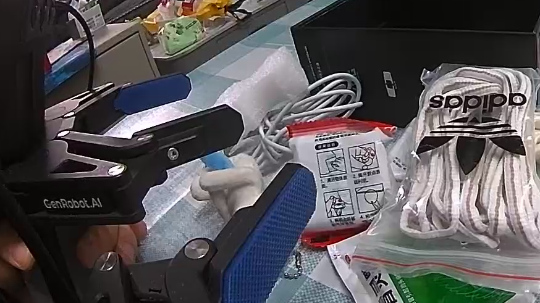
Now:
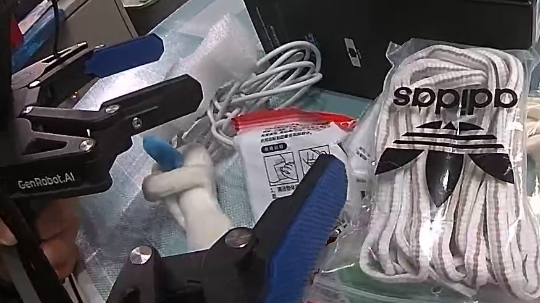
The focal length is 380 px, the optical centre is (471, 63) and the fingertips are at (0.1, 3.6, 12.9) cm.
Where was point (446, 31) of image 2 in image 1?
[469, 58]
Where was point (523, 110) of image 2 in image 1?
[531, 111]
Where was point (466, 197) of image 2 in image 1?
[488, 170]
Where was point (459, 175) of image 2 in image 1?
[482, 154]
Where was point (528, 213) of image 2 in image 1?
[537, 182]
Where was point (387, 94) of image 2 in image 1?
[423, 103]
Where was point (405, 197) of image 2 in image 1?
[439, 170]
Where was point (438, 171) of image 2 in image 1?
[466, 150]
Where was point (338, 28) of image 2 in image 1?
[377, 62]
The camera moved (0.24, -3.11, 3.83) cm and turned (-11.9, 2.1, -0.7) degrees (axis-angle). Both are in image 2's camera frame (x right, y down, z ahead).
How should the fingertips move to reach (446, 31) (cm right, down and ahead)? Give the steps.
Same point in image 1: (469, 58)
Lens distortion: small
Corrected for the turn = (469, 58) rotated by (11.9, -2.1, 0.7) degrees = (455, -22)
Parallax in y = -22 - 31 = -53 px
Pixels from centre = -22 - 63 = -85 px
Depth = (focal length * move down - pixels from centre * move ahead) / parallax = (380 * (-3.11) - (-85) * 3.83) / (-53) = (-1181.8 - (-325.55)) / (-53) = -856.25 / (-53) = 16.2 cm
Right of the camera = (x - centre x) * depth / focal length = (446 - 471) * 16.2 / 380 = -1.1 cm
Down from the camera = (y - centre y) * depth / focal length = (31 - 63) * 16.2 / 380 = -1.4 cm
From the fingertips = (right, down, depth) - fingertips = (-1.1, -1.4, 16.2) - (0.1, 3.6, 12.9) = (-1.2, -5.0, 3.3) cm
Is that point where the fingertips would close? no
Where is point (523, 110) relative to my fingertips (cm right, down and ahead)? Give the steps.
Same point in image 1: (531, 111)
Lens distortion: small
Corrected for the turn = (531, 111) rotated by (11.9, -2.1, 0.7) degrees = (516, 32)
Parallax in y = 32 - 110 = -78 px
Pixels from centre = 32 - 63 = -31 px
Depth = (focal length * move down - pixels from centre * move ahead) / parallax = (380 * (-3.11) - (-31) * 3.83) / (-78) = (-1181.8 - (-118.73)) / (-78) = -1063.07 / (-78) = 13.6 cm
Right of the camera = (x - centre x) * depth / focal length = (523 - 471) * 13.6 / 380 = 1.9 cm
Down from the camera = (y - centre y) * depth / focal length = (110 - 63) * 13.6 / 380 = 1.7 cm
From the fingertips = (right, down, depth) - fingertips = (1.9, 1.7, 13.6) - (0.1, 3.6, 12.9) = (1.8, -1.9, 0.7) cm
Is that point where the fingertips would close? maybe
